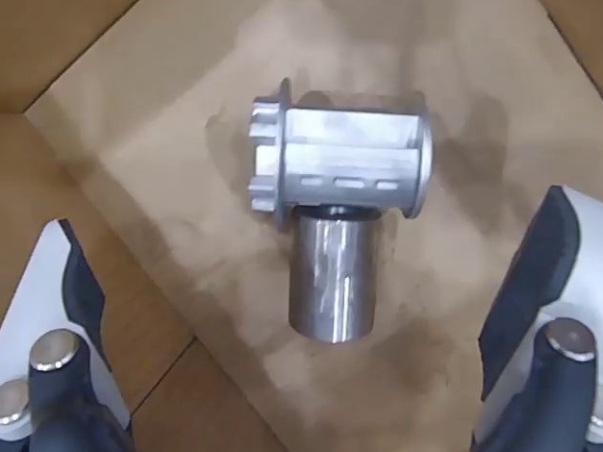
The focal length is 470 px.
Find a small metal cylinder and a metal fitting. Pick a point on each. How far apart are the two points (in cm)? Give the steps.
Small metal cylinder: at (334, 242), depth ≈ 17.9 cm
Metal fitting: at (330, 168), depth ≈ 16.3 cm
Gap in the image plane ≈ 2.8 cm
Depth gap = 17.9 − 16.3 = 1.6 cm
Distance = √(gap in the image plane² + depth gap²) = √(2.8² + 1.6²) = 3.2 cm
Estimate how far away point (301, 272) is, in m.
0.187
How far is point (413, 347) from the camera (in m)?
0.221
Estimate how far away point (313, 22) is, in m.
0.202
